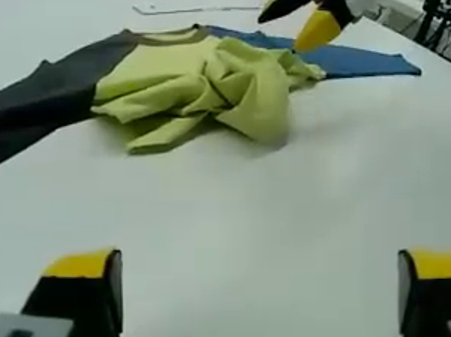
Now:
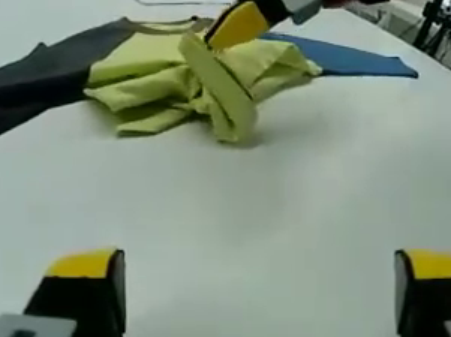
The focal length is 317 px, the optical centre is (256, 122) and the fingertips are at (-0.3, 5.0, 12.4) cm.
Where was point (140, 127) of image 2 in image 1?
[151, 141]
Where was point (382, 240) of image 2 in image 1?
[391, 239]
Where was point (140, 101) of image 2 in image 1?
[149, 111]
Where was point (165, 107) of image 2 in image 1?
[174, 116]
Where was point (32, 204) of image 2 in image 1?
[47, 225]
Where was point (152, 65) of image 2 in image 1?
[157, 77]
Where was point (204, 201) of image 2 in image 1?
[217, 211]
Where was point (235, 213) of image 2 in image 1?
[248, 221]
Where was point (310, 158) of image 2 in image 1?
[320, 160]
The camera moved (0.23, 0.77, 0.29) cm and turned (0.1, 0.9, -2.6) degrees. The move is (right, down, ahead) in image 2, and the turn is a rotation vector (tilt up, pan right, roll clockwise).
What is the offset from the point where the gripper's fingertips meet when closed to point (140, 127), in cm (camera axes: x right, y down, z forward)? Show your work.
Same point in image 1: (151, 141)
Lens distortion: small
Without the rotation = (151, 141) rotated by (-0.1, -0.9, 2.6) degrees = (145, 137)
Disparity in y = 137 - 127 = 10 px
Pixels from centre = 137 - 122 = 15 px
Depth = (focal length · move down - pixels from centre · move ahead) / disparity = (317 · 0.77 - 15 · 0.29) / 10 = (244.09 - 4.35) / 10 = 239.74 / 10 = 24.0 cm
Right of the camera ≈ -9.3 cm
Down from the camera ≈ 0.4 cm
Offset = (right, down, depth) - fingertips = (-9.3, 0.4, 24.0) - (-0.3, 5.0, 12.4) = (-9.0, -4.6, 11.6) cm
Between the fingers? no
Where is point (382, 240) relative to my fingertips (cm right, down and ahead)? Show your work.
Same point in image 1: (391, 239)
Lens distortion: too large to triangulate
Depth ≈ 21.4 cm
Right of the camera ≈ 9.6 cm
Down from the camera ≈ 8.9 cm
Offset = (right, down, depth) - fingertips = (9.6, 8.9, 21.4) - (-0.3, 5.0, 12.4) = (9.9, 3.9, 9.0) cm
Between the fingers? no
